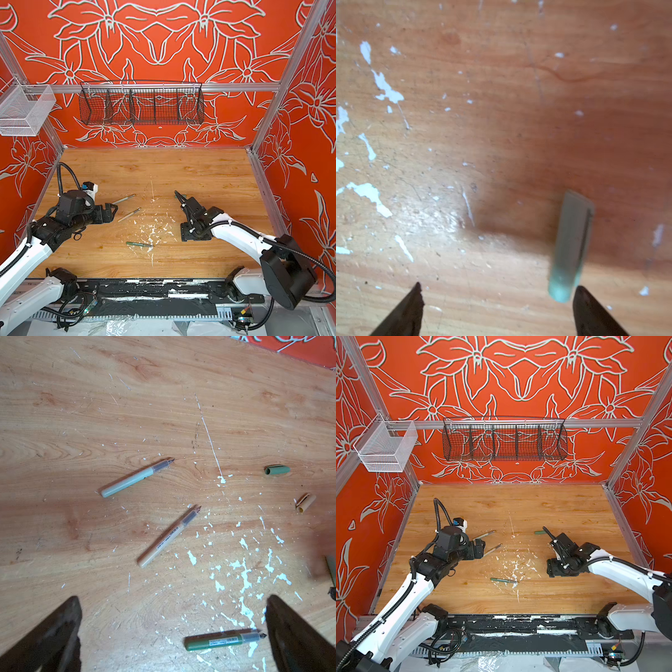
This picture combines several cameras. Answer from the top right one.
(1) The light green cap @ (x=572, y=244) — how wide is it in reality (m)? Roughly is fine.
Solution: The light green cap @ (x=572, y=244) has a width of 0.02 m.
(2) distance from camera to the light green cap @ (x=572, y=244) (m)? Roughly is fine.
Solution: The estimated depth of the light green cap @ (x=572, y=244) from the camera is 0.11 m.
